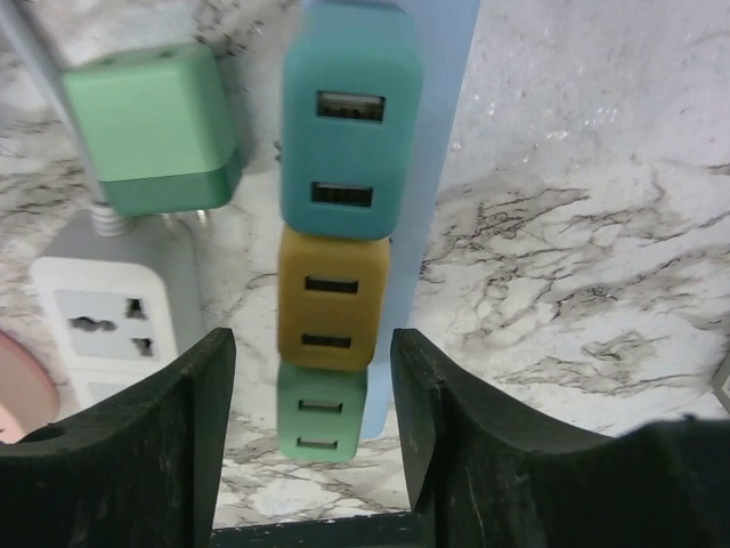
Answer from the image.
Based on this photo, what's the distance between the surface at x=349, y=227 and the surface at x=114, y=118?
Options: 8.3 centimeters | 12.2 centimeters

8.3 centimeters

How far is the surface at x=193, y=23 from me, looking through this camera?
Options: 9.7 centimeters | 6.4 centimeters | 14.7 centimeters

14.7 centimeters

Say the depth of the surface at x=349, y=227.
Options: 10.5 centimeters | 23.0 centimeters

10.5 centimeters

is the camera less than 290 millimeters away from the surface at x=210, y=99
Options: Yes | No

Yes

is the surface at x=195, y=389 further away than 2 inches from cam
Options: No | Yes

Yes

